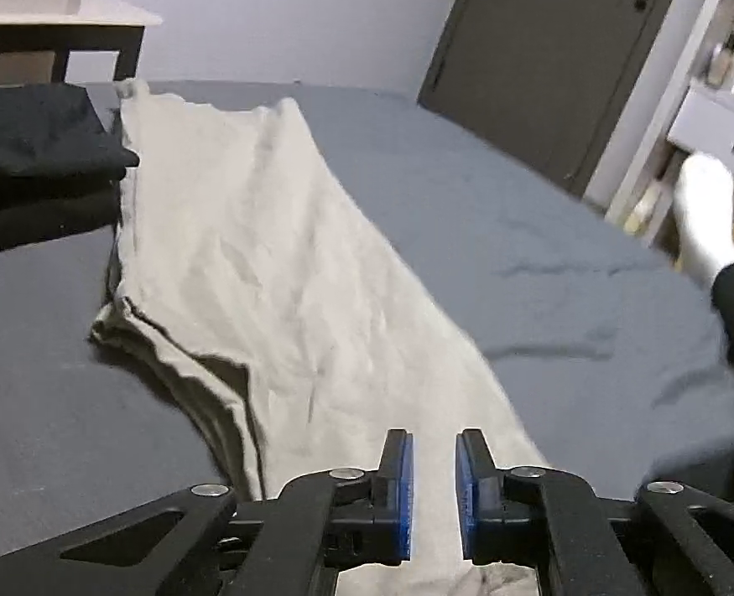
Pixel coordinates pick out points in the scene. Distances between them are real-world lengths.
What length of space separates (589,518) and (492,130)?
8.933 feet

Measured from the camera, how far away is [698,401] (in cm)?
40.7

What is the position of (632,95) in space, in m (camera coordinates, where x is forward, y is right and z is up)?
(2.203, 1.020, 0.792)

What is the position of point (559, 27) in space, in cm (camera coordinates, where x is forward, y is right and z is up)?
(234.0, 77.1, 112.3)

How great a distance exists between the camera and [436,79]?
2.77 meters

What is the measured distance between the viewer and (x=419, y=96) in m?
2.85

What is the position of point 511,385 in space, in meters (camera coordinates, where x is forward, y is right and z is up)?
(0.358, 0.083, -0.051)

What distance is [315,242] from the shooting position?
1.312 feet

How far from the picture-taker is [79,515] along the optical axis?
201 millimetres

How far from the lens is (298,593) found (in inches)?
2.68

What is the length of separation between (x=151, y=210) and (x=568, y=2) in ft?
8.01

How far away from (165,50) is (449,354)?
1.79m

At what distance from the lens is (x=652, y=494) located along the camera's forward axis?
0.09 meters

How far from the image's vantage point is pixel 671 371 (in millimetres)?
431

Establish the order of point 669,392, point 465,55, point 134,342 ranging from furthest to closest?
point 465,55
point 669,392
point 134,342

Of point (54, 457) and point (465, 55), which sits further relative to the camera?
point (465, 55)

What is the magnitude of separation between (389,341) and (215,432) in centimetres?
11.3

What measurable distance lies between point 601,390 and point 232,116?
0.39 metres

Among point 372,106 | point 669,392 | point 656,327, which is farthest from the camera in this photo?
point 372,106

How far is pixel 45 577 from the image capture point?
6.6 cm

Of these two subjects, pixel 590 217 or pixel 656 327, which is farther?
pixel 590 217

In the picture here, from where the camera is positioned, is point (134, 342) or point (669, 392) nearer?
point (134, 342)

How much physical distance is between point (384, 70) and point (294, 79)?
0.50 m
